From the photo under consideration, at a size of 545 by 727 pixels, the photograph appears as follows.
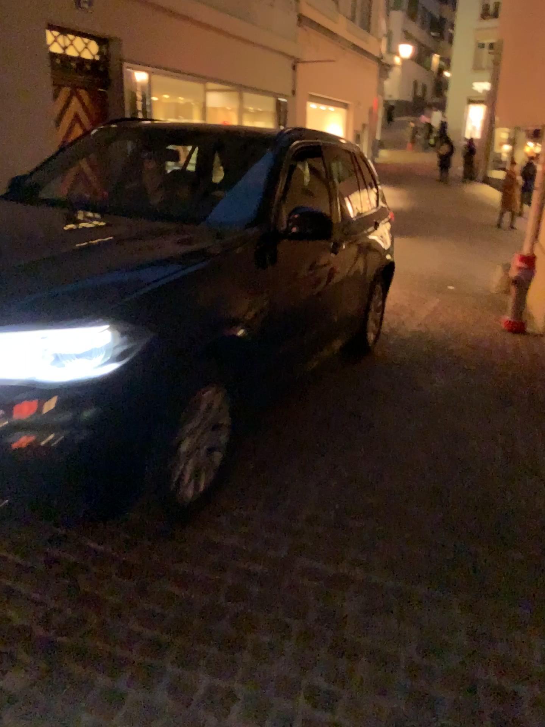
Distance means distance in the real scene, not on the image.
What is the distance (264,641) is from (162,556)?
0.61m

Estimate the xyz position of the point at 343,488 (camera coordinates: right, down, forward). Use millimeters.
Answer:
(336, 619, 2789)

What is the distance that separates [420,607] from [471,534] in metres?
0.53

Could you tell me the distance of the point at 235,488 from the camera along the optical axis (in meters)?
2.79

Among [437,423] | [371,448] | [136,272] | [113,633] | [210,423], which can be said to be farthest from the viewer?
[437,423]

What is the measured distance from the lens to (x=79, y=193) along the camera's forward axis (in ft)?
11.1

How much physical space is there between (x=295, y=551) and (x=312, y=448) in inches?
37.5

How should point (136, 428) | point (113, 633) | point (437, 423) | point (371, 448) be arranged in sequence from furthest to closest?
point (437, 423) → point (371, 448) → point (136, 428) → point (113, 633)

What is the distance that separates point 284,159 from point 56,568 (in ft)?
7.63

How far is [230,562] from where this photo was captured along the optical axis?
2.25m

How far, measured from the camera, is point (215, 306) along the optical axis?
2.42 m

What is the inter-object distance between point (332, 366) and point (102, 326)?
281cm

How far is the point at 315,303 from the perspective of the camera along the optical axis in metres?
3.49

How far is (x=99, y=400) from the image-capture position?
1.98m

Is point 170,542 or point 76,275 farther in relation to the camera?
point 170,542

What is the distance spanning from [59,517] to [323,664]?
1243 millimetres

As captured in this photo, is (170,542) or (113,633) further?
(170,542)

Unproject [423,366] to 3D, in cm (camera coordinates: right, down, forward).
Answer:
(118, 8, 466)

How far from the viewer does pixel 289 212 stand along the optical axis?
315 centimetres

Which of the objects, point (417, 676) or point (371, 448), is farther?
point (371, 448)

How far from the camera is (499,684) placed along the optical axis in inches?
65.0

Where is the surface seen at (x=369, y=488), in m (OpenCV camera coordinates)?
(0.45, 0.62, 2.78)

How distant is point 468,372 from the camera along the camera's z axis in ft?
14.8
